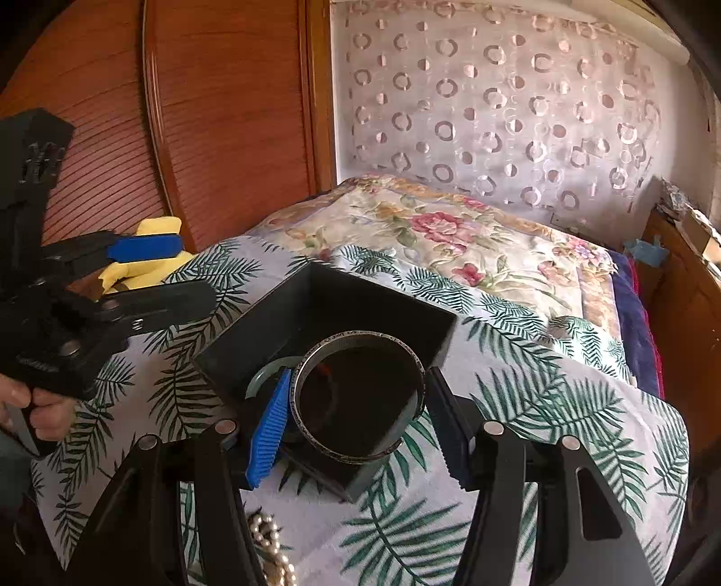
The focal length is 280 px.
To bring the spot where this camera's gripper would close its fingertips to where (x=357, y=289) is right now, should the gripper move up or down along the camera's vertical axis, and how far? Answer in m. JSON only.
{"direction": "up", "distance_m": 0.048}

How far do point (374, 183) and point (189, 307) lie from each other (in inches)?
50.18

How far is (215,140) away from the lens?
73.2cm

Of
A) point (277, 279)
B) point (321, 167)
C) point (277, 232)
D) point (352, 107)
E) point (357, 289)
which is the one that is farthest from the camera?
point (352, 107)

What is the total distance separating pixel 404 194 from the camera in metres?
1.189

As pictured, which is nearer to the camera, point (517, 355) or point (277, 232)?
point (517, 355)

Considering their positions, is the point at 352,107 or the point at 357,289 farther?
the point at 352,107

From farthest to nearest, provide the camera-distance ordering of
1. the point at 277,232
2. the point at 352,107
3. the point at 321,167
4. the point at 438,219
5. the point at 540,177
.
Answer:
the point at 352,107
the point at 540,177
the point at 321,167
the point at 438,219
the point at 277,232

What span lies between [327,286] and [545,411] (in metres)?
0.202

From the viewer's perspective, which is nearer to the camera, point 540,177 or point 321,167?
point 321,167

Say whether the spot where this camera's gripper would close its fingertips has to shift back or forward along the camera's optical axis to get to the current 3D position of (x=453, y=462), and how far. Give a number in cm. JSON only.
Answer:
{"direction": "back", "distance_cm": 5.6}

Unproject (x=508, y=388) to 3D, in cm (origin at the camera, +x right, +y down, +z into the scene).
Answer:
(11.7, 6.6, 18.8)

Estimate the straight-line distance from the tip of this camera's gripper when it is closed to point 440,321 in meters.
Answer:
0.074

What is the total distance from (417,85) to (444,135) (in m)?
0.408

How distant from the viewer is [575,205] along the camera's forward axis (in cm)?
134.7

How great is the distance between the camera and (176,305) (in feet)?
0.313

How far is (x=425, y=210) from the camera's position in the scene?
3.622 ft

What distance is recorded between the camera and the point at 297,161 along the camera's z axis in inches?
43.93

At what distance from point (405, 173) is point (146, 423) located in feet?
6.956

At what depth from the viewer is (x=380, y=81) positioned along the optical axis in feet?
4.984

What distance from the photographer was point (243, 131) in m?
0.812

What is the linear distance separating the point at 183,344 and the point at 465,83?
1.977 m

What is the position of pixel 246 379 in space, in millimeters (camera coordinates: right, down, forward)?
(-88, 59, 200)

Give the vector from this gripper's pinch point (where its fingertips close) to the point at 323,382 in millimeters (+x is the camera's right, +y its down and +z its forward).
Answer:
(-27, 20, 64)

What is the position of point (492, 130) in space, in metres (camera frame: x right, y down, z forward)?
(0.863, -1.123, 1.385)

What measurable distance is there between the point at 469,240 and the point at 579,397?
2.734 feet

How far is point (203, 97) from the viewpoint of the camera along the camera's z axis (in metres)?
0.599
